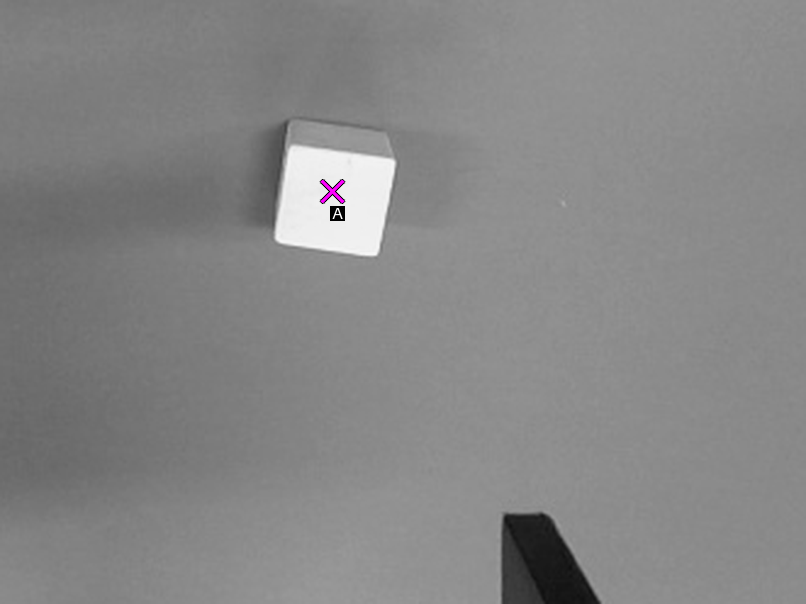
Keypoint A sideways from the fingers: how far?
33mm to the right
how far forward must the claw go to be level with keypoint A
271mm
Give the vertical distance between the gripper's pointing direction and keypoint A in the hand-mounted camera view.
29mm up
